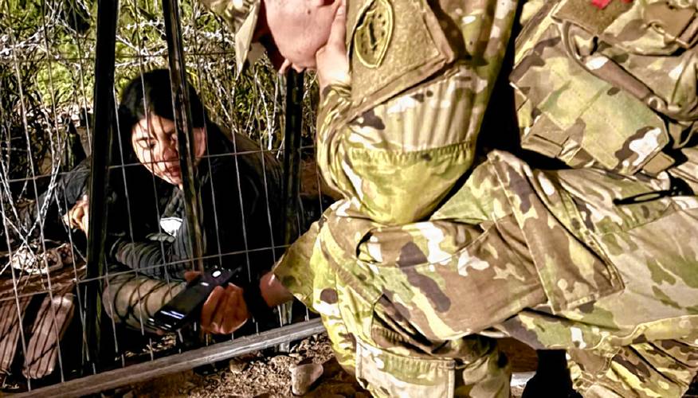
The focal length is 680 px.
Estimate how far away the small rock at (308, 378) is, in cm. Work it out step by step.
Opposite edges: (320, 363), (293, 394)
Physical size ≈ 11.4 cm
Size in pixels = sqrt((320 - 293)^2 + (394 - 363)^2) = 41 px
Depth = focal length * physical size / size in pixels = 680 * 11.4 / 41 = 189.1 cm
